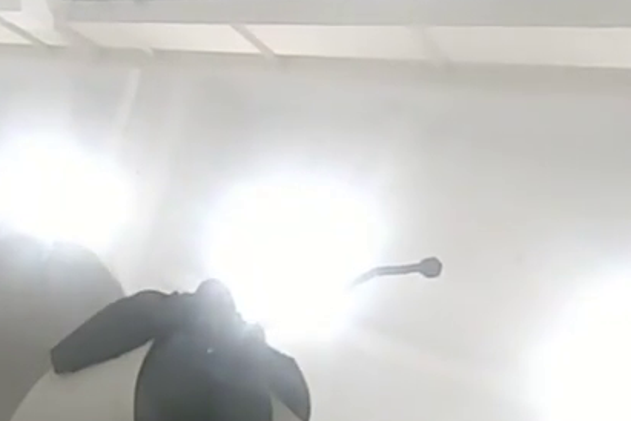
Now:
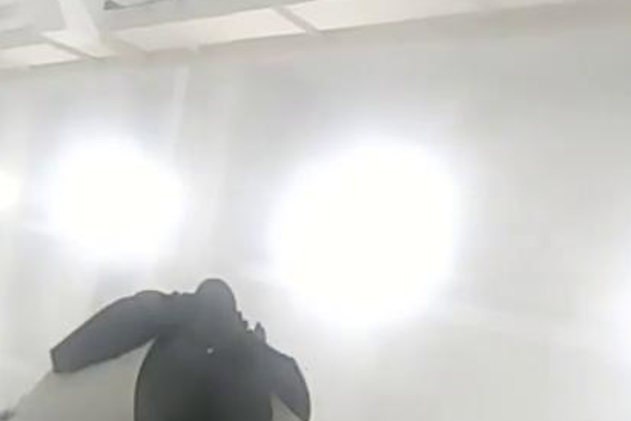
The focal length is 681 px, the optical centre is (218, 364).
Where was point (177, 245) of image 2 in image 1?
[117, 245]
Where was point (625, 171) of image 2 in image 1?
[542, 229]
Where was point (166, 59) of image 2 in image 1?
[120, 58]
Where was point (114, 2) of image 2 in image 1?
out of view
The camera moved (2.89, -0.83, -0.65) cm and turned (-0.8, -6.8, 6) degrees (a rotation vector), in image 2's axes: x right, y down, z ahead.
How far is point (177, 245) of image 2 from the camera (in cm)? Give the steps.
Same point in image 1: (117, 245)
Lens distortion: small
Corrected for the turn = (117, 245) rotated by (0.8, 6.8, -6) degrees = (186, 244)
Parallax in x = 186 - 177 = 9 px, too small to triangulate
Depth: about 648.0 cm
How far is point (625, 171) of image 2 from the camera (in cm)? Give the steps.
Same point in image 1: (542, 229)
Lens distortion: small
Corrected for the turn = (542, 229) rotated by (0.8, 6.8, -6) degrees = (631, 170)
Parallax in x = 631 - 625 = 6 px, too small to triangulate
Depth: about 426.3 cm
